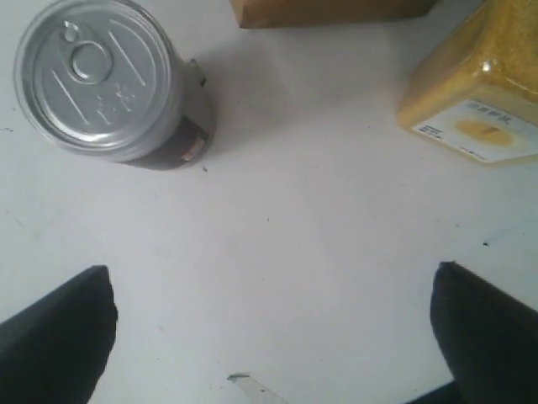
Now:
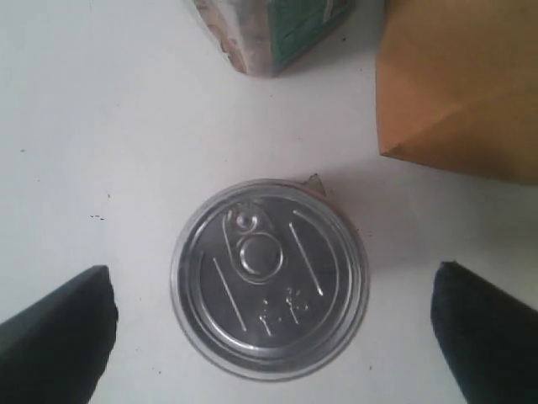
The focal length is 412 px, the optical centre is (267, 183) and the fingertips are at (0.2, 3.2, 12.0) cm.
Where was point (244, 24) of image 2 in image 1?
out of view
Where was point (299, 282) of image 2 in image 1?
[125, 79]
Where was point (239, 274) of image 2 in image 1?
[74, 80]
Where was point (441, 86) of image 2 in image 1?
out of view
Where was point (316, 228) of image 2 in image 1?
[131, 31]
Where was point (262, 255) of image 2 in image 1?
[90, 61]
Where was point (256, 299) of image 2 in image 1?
[92, 97]
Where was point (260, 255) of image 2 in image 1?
[88, 61]
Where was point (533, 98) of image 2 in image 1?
out of view
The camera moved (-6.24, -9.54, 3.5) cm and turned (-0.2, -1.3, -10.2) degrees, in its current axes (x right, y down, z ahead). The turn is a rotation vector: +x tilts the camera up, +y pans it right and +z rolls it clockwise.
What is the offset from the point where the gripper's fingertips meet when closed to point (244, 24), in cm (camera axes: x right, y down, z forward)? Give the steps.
In image 1: out of view, so can't triangulate
Depth by eye ≈ 20.6 cm
Right of the camera ≈ -1.2 cm
Down from the camera ≈ -7.8 cm
Offset = (right, down, depth) − fingertips = (-1.2, -7.8, 20.6) − (0.2, 3.2, 12.0) = (-1.4, -11.0, 8.6) cm
If I closed now, would that point be between the fingertips? no
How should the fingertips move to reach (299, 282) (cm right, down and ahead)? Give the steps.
In image 1: (125, 79)
Lens distortion: small
With the camera's turn undone = (125, 79) rotated by (0.2, 1.3, 10.2) degrees = (156, 56)
Parallax in y = 56 − 282 = -226 px
Pixels from centre = 56 − 183 = -127 px
Depth = (focal length × move down − pixels from centre × move ahead) ÷ parallax = (412 × (-9.54) − (-127) × 3.5) ÷ (-226) = (-3930.48 − (-444.5)) ÷ (-226) = -3485.98 ÷ (-226) = 15.4 cm
Right of the camera = (x − centre x) × depth ÷ focal length = (299 − 267) × 15.4 ÷ 412 = 1.2 cm
Down from the camera = (y − centre y) × depth ÷ focal length = (282 − 183) × 15.4 ÷ 412 = 3.7 cm
Offset = (right, down, depth) − fingertips = (1.2, 3.7, 15.4) − (0.2, 3.2, 12.0) = (1.0, 0.5, 3.4) cm
If I closed now, would that point be between the fingertips? no
